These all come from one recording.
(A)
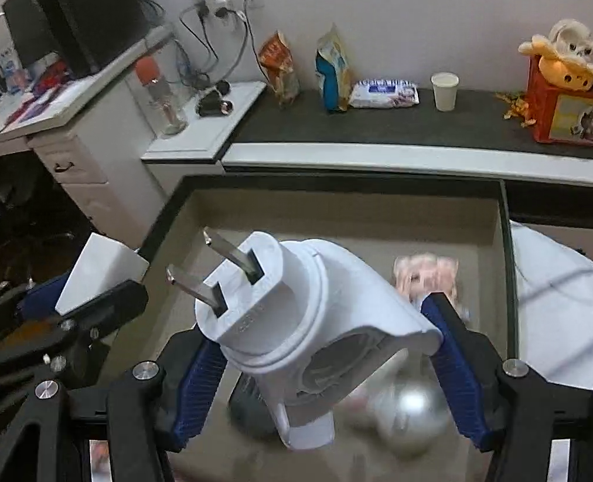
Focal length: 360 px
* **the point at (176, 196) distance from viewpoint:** 13 inches
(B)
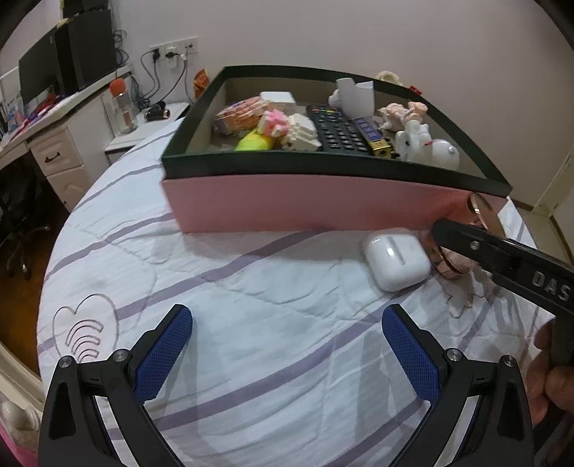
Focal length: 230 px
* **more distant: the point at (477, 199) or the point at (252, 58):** the point at (252, 58)
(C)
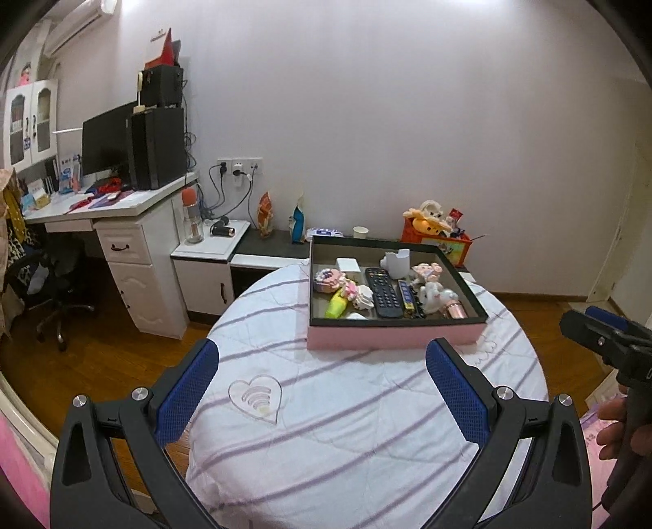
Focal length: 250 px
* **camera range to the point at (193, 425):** 9 inches
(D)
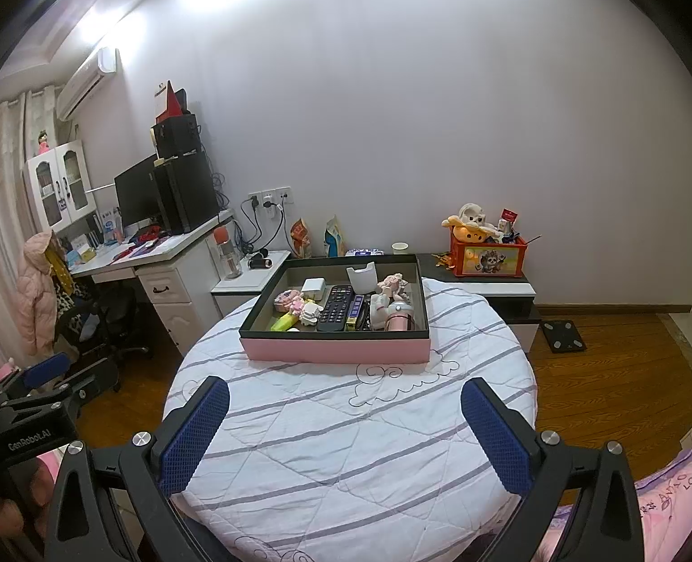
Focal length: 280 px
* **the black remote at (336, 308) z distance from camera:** 19 inches
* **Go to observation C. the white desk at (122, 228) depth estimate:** 30 inches
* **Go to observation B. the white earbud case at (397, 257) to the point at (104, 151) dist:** 43 inches
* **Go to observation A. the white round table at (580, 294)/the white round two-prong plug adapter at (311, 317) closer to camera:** the white round two-prong plug adapter
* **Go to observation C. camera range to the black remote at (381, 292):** 17 inches
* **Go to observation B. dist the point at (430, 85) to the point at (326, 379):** 54 inches
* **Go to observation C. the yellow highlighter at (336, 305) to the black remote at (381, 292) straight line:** 4 inches
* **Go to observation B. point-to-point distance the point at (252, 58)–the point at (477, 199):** 42 inches
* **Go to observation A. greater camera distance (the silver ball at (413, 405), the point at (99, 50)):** the point at (99, 50)
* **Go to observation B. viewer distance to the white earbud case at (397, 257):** 5 inches
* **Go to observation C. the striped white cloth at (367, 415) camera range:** 10 inches
